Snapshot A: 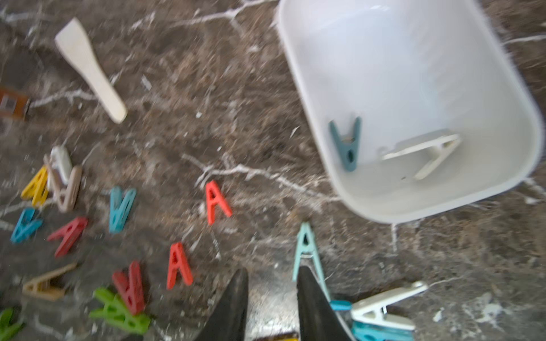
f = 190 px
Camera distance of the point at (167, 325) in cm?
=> Roughly 23.8 cm.
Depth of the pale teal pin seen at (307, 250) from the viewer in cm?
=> It's about 21.4 cm away.
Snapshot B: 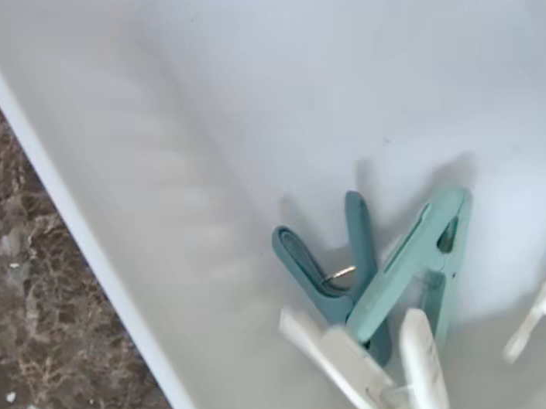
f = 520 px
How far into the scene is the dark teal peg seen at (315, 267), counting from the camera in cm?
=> The camera is 19.2 cm from the dark teal peg seen at (315, 267).
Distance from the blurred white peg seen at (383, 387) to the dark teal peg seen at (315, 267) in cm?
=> About 4.5 cm.
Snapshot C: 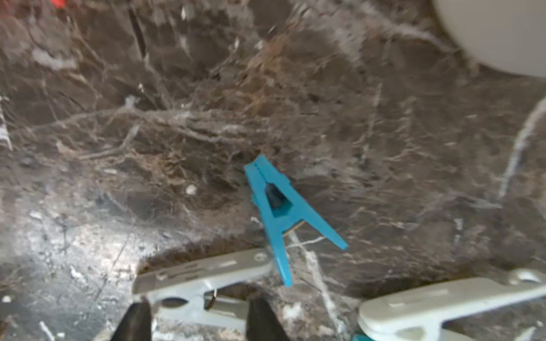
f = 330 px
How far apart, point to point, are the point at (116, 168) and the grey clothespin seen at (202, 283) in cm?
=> About 5.2 cm apart.
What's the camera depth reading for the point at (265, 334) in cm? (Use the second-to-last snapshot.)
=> Depth: 18.2 cm.
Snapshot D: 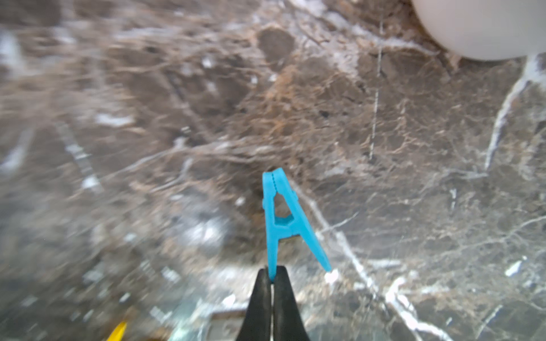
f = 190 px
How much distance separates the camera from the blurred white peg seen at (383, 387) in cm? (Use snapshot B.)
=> Depth: 17.3 cm.
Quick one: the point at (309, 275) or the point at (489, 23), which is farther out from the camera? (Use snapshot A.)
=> I'd go with the point at (489, 23).
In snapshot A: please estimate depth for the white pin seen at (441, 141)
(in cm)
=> It's about 20.1 cm away.
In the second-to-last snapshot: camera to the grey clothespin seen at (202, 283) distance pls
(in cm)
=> Looks like 12.6 cm.
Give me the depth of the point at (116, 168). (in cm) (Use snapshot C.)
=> The depth is 11.7 cm.
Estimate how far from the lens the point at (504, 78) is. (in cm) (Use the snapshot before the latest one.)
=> Around 15.4 cm.
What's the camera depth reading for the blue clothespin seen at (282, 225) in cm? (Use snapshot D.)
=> Roughly 9.1 cm.
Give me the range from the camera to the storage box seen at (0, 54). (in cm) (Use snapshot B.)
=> The camera is 17.4 cm from the storage box seen at (0, 54).
